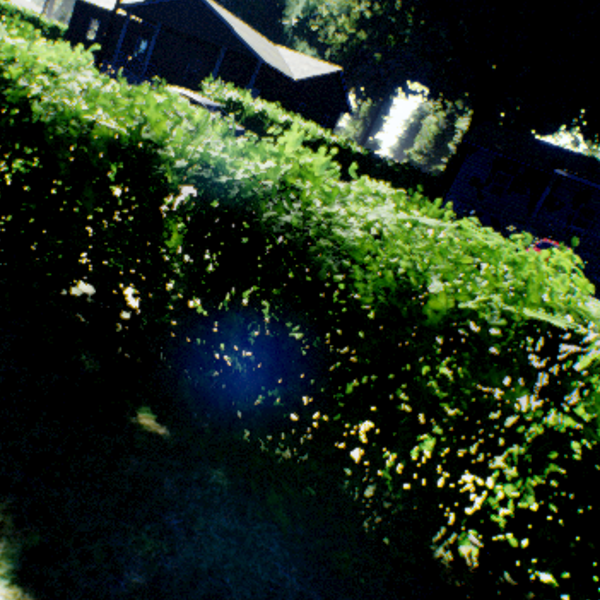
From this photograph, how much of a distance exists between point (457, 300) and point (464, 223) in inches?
38.4

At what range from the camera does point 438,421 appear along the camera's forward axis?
2.53m

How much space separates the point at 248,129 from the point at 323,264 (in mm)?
22729

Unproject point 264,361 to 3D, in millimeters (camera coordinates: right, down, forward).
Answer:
(-192, 293, 2763)

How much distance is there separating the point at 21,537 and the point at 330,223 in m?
1.94

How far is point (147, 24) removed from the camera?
3436 centimetres

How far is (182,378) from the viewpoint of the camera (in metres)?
2.88

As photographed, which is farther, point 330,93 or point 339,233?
point 330,93

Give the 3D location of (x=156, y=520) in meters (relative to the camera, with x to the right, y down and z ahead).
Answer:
(-0.71, 1.06, 2.71)

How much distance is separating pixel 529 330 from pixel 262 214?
4.74 feet

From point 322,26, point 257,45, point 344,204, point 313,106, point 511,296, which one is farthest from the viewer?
point 322,26

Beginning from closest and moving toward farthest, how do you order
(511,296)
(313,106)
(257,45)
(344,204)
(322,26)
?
(511,296), (344,204), (257,45), (313,106), (322,26)

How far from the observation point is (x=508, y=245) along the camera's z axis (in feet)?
9.88

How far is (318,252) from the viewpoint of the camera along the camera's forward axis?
2593 millimetres

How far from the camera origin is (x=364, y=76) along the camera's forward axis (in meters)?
78.4

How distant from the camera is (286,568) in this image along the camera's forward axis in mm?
2851

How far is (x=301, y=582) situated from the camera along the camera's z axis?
2.82 metres

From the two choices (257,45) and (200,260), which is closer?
(200,260)

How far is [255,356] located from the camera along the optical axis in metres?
3.02

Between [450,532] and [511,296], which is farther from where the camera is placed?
[450,532]

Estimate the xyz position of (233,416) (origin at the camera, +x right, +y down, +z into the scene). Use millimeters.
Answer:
(-359, 585, 2871)

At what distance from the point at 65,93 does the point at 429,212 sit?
233cm

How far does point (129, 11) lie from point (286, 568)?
119 feet
